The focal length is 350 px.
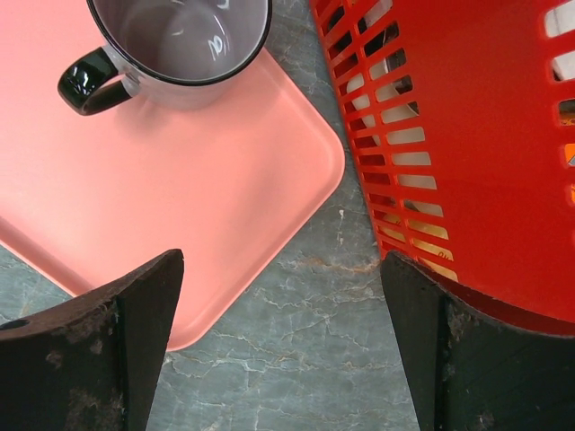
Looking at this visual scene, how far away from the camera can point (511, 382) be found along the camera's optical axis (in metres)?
0.065

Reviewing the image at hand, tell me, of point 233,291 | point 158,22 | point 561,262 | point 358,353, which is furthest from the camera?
point 358,353

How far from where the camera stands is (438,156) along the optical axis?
0.195m

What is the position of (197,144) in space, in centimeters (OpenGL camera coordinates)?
(-6.6, 5.4, -26.3)

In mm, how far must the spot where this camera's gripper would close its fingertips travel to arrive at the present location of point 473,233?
113

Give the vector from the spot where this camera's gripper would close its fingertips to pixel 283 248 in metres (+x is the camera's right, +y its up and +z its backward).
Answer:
(0.000, -0.009, -0.147)

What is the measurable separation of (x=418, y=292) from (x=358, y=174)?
0.197 m

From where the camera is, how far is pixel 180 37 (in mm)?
243

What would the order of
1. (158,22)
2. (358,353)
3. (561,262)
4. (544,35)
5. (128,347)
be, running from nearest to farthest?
(128,347), (544,35), (561,262), (158,22), (358,353)

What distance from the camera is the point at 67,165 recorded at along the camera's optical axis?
23.6cm

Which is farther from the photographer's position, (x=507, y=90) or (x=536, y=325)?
(x=507, y=90)

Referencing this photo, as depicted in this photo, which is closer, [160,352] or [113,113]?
[160,352]

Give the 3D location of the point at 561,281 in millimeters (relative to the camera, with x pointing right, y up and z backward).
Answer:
(118, -28, -149)

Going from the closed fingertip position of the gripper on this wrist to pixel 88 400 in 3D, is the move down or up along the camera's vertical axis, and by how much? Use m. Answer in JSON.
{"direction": "down", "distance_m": 0.024}

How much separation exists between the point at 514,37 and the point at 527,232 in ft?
0.268

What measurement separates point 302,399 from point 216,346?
9.8 centimetres

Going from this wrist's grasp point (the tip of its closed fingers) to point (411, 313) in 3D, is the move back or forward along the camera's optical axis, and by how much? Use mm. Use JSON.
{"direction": "back", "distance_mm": 33}

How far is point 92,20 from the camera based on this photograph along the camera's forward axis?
233 mm

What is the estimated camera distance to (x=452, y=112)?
17.4cm

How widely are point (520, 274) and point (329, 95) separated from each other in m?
0.199

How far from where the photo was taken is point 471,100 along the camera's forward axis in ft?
0.525

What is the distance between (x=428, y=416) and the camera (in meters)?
0.104

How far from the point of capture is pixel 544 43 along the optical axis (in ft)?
0.399

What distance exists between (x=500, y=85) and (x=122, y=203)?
0.769 ft

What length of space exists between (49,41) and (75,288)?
0.164 meters

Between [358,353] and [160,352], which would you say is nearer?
[160,352]

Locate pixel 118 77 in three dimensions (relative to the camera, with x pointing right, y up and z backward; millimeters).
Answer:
(-104, 86, -216)
